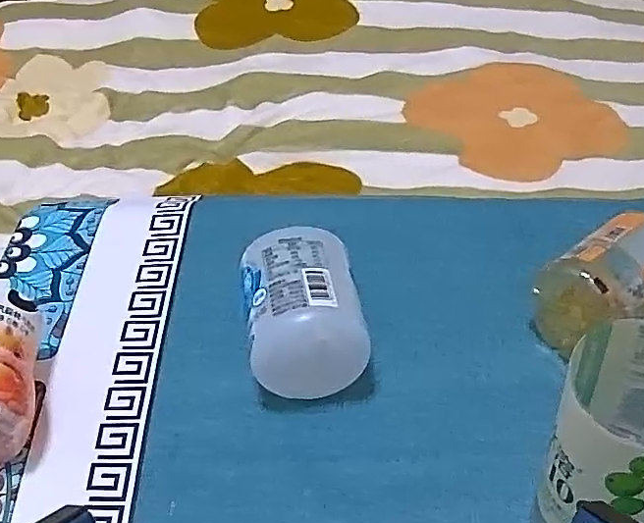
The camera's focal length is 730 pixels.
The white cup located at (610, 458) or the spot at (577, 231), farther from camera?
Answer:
That would be the spot at (577, 231).
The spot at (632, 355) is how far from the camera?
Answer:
Approximately 267 mm.
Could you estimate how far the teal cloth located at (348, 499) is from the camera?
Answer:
Looks like 330 mm.
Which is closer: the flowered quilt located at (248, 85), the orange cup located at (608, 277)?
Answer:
The orange cup is in front.
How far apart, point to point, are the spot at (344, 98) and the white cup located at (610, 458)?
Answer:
It comes to 775 mm.
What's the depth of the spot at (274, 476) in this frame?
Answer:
Maybe 341 mm.
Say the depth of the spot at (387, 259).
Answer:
It's roughly 455 mm from the lens.
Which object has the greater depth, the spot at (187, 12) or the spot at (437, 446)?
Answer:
The spot at (187, 12) is further.
